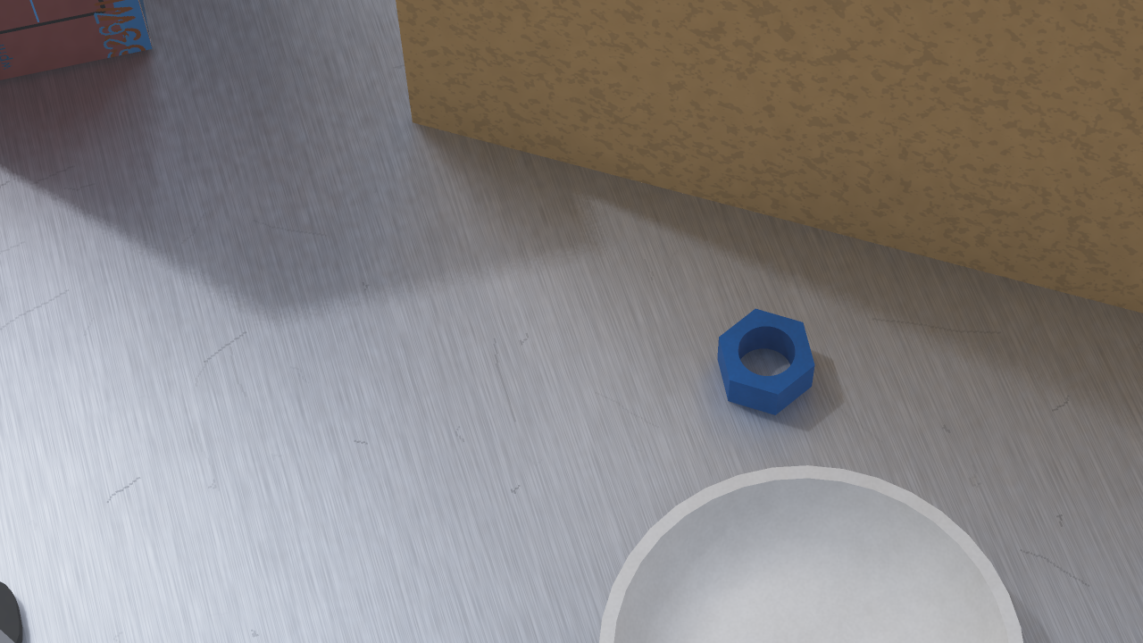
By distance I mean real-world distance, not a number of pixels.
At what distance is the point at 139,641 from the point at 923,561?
167 millimetres

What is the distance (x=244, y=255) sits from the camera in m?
0.55

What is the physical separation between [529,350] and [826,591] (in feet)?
0.29

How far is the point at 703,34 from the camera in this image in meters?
0.50

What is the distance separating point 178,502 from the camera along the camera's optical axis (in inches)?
20.26

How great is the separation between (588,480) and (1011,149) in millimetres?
116

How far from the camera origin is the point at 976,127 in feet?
1.62

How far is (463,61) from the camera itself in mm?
535

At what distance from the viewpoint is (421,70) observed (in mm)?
544

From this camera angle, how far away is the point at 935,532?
490mm

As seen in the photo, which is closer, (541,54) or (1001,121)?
(1001,121)

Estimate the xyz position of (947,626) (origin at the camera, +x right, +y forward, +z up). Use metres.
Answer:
(0.079, 0.489, -0.064)

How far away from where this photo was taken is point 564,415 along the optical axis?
20.61 inches

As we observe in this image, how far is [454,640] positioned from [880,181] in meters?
0.14

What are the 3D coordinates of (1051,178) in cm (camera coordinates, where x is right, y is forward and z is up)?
(10.3, 50.1, 3.1)
